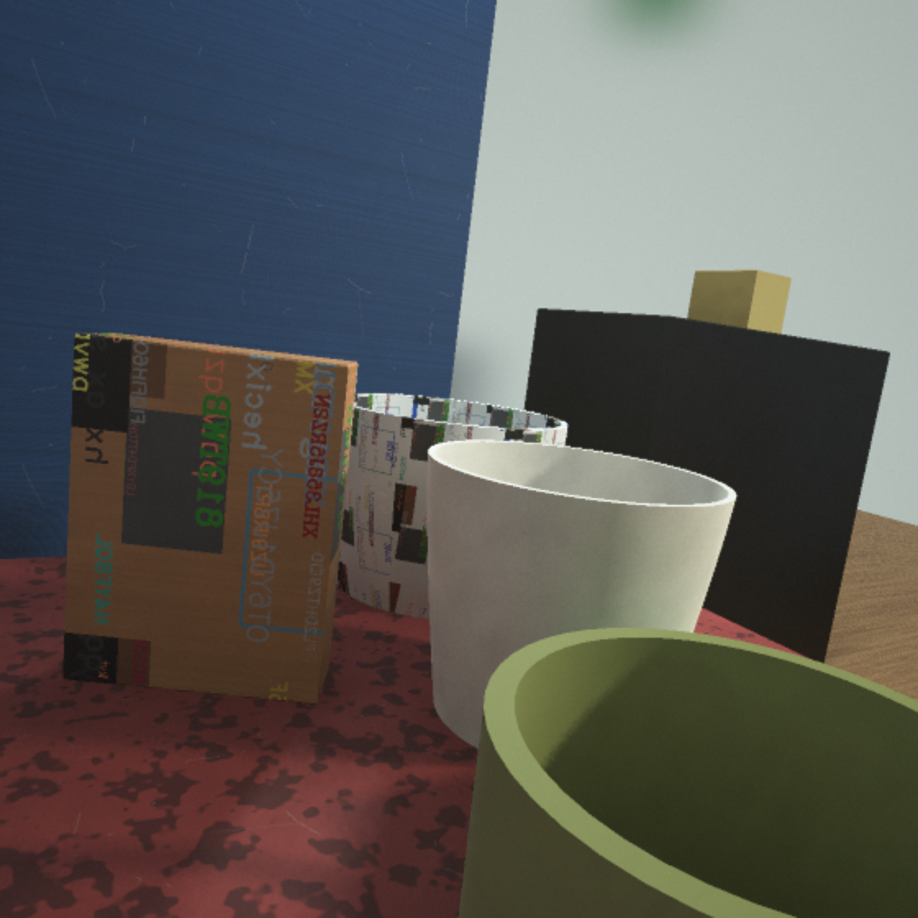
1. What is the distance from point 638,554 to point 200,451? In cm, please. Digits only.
15.9
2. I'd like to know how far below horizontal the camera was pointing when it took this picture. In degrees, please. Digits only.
10
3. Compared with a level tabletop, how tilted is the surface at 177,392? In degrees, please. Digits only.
90
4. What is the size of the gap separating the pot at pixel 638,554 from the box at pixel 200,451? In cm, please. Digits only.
3.2
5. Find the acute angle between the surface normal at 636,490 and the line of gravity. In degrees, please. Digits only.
84
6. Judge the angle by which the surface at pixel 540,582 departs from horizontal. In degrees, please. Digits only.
83
